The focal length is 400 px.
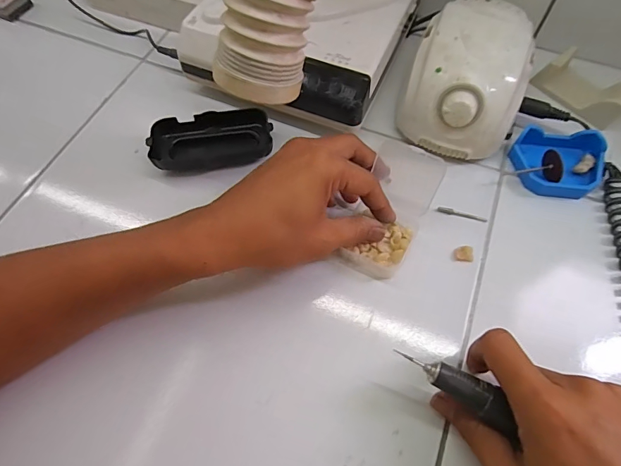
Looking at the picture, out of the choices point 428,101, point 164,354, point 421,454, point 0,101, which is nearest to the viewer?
point 421,454

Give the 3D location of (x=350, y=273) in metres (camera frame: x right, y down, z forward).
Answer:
(0.034, 0.033, 0.337)

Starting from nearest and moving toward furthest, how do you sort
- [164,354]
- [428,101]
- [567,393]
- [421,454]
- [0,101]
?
[567,393], [421,454], [164,354], [428,101], [0,101]

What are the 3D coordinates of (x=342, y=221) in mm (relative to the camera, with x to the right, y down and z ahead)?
(24, -9, 296)

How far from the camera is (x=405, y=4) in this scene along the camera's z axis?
389 millimetres

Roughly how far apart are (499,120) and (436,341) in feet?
0.645

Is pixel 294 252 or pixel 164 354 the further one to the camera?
pixel 164 354

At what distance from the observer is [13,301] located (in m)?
0.245

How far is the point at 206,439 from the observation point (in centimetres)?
29.5

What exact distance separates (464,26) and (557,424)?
1.040ft

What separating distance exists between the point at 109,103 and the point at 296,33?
0.267 meters

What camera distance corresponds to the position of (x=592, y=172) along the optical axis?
0.367 meters

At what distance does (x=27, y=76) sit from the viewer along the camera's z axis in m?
0.737

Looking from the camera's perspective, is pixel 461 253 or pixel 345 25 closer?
pixel 461 253

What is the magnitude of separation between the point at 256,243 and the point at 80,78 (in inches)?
30.29

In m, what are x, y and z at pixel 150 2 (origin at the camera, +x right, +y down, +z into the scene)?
(-0.186, -0.269, 0.459)

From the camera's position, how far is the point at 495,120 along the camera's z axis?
345 millimetres

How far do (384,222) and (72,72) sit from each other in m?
0.775

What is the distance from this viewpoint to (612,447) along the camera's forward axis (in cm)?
20.6

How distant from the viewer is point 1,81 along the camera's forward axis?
0.707m

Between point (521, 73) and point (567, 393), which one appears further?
point (521, 73)

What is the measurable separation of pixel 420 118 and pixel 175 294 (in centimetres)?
26.0

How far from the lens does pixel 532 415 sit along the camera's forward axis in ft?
0.726
